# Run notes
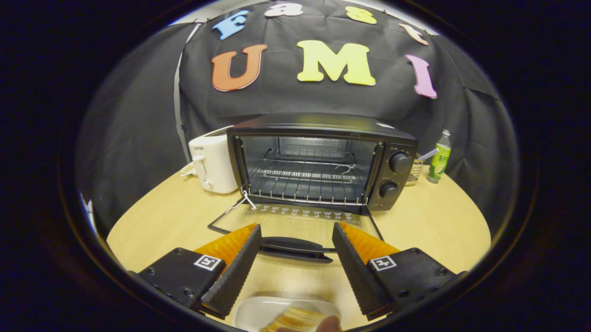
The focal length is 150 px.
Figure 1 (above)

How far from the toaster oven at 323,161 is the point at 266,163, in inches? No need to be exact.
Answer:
6 in
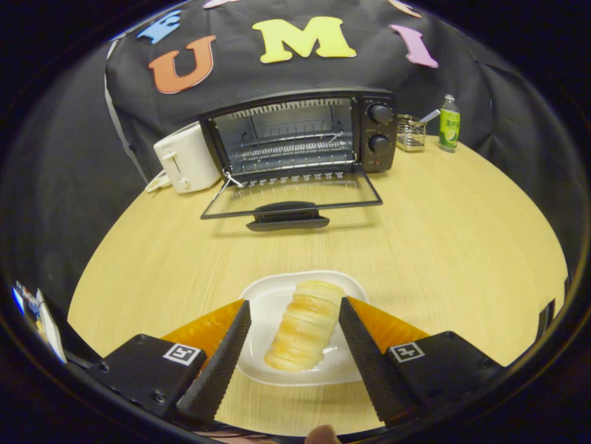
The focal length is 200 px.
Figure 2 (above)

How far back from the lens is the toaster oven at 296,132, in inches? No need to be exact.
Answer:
19 in
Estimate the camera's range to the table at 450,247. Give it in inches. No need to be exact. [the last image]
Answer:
8 in
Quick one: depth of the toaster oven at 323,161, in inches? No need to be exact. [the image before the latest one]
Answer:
16 in
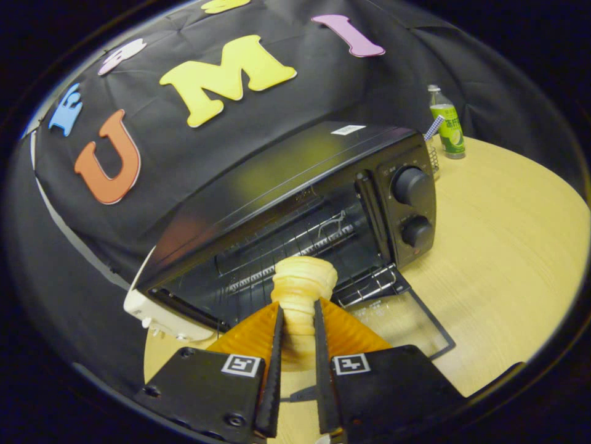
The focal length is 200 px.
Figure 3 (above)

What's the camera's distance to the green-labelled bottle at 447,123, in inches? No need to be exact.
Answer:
10 in
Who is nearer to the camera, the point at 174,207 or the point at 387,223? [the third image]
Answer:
the point at 387,223
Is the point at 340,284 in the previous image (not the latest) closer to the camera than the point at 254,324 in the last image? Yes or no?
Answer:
no
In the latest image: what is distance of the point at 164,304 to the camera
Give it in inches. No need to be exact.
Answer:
7 in
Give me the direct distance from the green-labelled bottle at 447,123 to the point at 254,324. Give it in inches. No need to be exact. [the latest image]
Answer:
19 in
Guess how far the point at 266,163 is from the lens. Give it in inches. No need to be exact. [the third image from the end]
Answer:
15 in
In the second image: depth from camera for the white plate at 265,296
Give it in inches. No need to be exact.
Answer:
8 in
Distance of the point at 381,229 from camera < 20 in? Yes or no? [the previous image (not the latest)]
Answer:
yes
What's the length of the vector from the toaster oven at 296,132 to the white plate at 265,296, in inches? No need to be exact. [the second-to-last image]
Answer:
18 in
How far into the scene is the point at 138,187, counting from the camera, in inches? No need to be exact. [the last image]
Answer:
18 in
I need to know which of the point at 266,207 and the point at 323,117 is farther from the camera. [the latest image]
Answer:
the point at 323,117
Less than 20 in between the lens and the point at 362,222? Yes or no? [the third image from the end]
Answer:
yes
